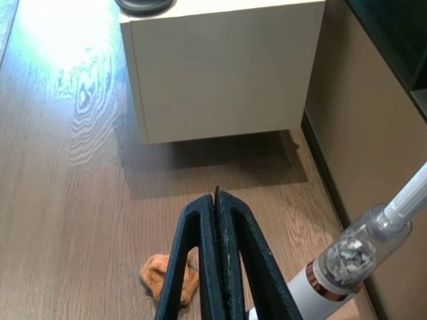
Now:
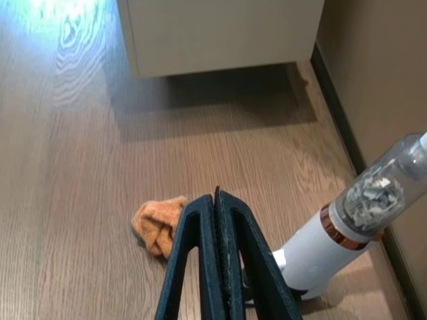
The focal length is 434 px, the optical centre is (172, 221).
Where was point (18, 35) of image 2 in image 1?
[39, 101]
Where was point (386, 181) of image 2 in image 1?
[358, 243]
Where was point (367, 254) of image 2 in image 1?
[352, 303]
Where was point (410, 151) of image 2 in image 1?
[376, 219]
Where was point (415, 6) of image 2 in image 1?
[384, 92]
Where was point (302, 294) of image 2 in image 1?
out of view
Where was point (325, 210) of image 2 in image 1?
[310, 266]
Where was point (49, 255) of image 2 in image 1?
[65, 303]
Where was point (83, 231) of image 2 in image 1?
[95, 281]
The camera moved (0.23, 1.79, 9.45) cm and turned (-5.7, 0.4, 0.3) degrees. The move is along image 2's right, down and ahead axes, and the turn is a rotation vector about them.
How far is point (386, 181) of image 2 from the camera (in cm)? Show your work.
In image 1: (358, 243)
Lens distortion: small
Without the rotation = (358, 243) rotated by (5.7, -0.4, -0.3) degrees = (354, 199)
Disparity in x = 354 - 386 = -32 px
Pixels from centre = 354 - 172 = 182 px
Depth = (focal length * move right - pixels from centre * move ahead) / disparity = (434 * 0.23 - 182 * 9.45) / (-32) = (99.82 - 1719.9) / (-32) = -1620.08 / (-32) = 50.6 cm
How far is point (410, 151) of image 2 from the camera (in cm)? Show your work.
In image 1: (376, 219)
Lens distortion: too large to triangulate
Depth by eye: about 48.4 cm
